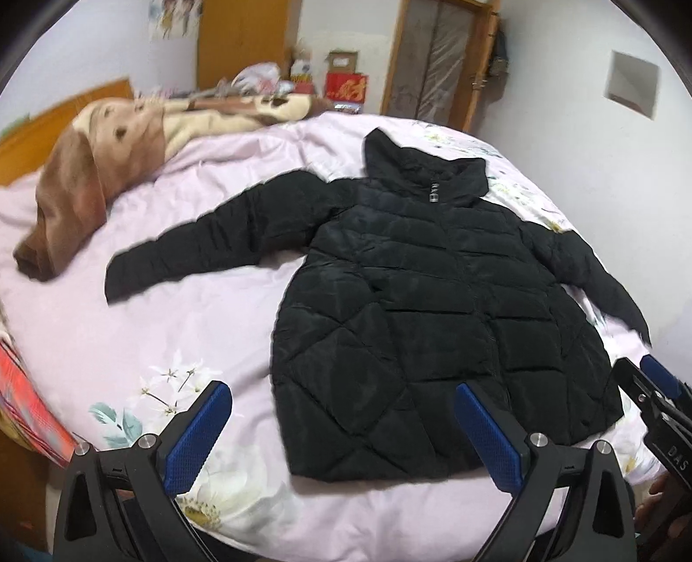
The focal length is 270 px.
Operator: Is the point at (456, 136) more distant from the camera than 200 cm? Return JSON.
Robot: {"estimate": false}
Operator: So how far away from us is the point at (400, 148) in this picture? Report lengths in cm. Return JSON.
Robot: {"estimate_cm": 60}
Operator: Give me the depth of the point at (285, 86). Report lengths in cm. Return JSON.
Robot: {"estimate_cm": 168}
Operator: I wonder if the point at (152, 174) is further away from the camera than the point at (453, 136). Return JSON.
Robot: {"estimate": false}
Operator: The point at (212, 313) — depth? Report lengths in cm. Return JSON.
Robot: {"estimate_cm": 31}
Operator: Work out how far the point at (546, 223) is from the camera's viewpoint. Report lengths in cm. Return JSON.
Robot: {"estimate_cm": 54}
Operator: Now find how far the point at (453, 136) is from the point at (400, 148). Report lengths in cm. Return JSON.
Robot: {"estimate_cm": 71}
